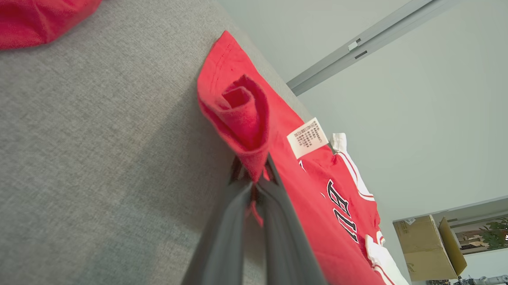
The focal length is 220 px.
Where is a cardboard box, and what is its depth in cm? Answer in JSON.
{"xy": [435, 260], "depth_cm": 97.6}
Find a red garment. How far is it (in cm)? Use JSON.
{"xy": [16, 17], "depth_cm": 8.9}
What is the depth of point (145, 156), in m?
0.127
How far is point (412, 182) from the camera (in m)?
0.891
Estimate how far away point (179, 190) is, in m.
0.134
